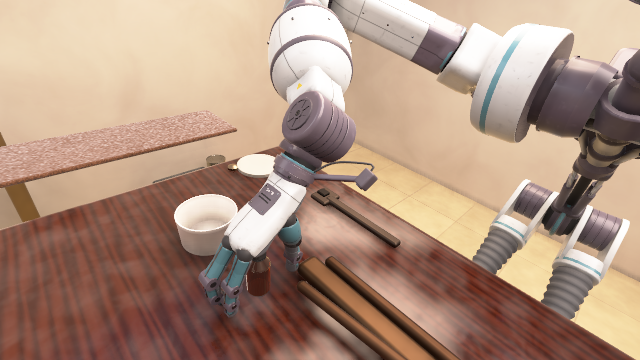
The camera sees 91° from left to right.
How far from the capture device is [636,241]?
1.706 meters

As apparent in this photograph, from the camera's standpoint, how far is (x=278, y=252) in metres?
0.587

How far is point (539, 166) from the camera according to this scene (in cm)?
192.7

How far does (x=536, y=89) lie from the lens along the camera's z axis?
0.593 metres

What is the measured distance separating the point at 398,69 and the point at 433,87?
1.045 feet

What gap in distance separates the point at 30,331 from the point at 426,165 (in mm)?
2423

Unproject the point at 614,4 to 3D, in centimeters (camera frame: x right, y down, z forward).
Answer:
(139.7, -83.2, 149.5)

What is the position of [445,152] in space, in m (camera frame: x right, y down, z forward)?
(0.931, -0.204, 2.339)

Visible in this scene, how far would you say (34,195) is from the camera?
160.6 cm

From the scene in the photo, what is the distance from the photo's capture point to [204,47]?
6.141 feet

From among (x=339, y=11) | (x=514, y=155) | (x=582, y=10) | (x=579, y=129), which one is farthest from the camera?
(x=514, y=155)

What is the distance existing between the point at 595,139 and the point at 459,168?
1.688 m

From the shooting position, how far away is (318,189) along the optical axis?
2.557 feet

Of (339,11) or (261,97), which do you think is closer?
(339,11)

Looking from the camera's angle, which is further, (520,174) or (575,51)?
(520,174)

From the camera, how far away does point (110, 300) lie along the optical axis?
18.56 inches

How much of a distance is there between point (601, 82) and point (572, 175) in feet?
0.991

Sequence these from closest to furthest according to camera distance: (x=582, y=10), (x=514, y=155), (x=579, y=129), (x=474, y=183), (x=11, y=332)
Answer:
1. (x=11, y=332)
2. (x=579, y=129)
3. (x=582, y=10)
4. (x=514, y=155)
5. (x=474, y=183)

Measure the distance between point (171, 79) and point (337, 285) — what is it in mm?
1756

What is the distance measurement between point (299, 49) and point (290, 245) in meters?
0.293

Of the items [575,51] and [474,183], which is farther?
[474,183]

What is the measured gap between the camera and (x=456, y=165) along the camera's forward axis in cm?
230.8

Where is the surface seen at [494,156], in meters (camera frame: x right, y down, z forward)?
(1.161, -0.156, 2.098)
